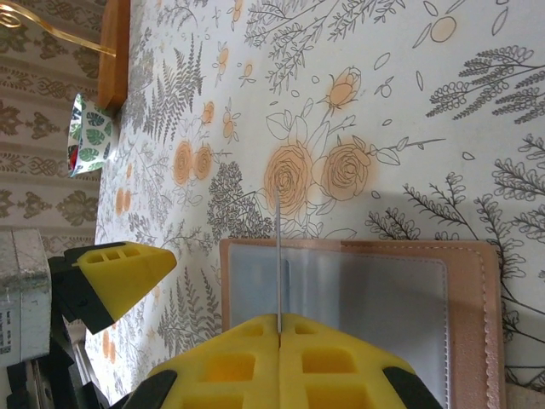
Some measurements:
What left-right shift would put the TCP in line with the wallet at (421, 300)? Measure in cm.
5.1 centimeters right.
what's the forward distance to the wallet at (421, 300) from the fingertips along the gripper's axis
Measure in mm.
22 millimeters.
